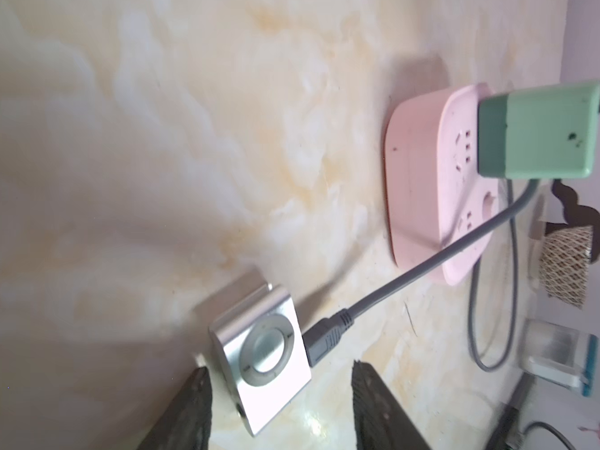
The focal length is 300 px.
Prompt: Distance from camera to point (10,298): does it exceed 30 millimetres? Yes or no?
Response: yes

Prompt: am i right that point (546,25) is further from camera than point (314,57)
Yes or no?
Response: yes

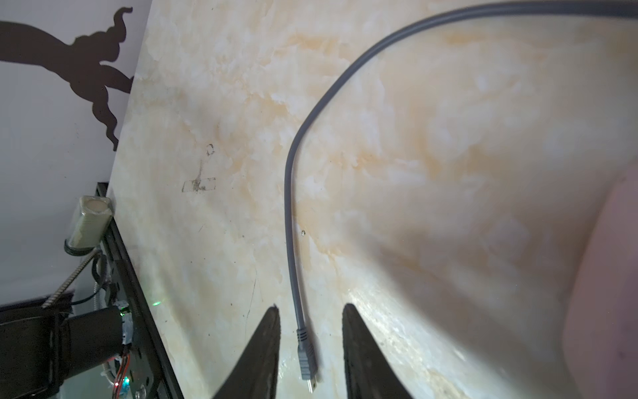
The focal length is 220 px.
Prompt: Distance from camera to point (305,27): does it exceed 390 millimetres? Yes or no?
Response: no

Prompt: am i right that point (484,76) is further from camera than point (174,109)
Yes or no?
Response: no

